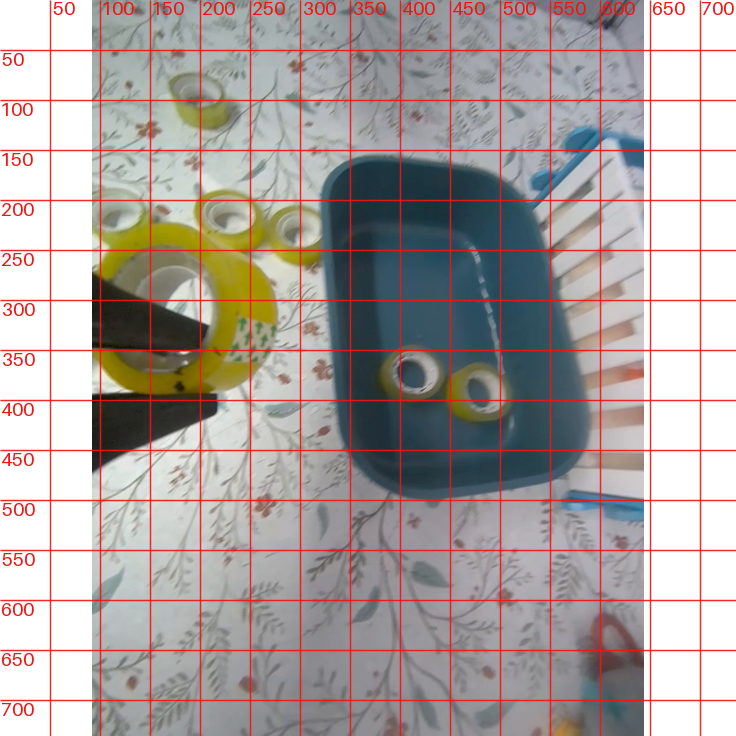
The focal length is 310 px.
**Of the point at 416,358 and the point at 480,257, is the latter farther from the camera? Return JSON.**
{"result": true}

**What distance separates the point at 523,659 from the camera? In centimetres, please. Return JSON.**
{"result_cm": 22.5}

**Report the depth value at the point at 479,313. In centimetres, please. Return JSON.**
{"result_cm": 29.2}

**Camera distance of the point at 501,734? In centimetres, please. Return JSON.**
{"result_cm": 21.1}

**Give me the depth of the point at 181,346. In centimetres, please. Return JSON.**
{"result_cm": 7.4}

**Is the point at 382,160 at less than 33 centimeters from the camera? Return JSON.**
{"result": true}

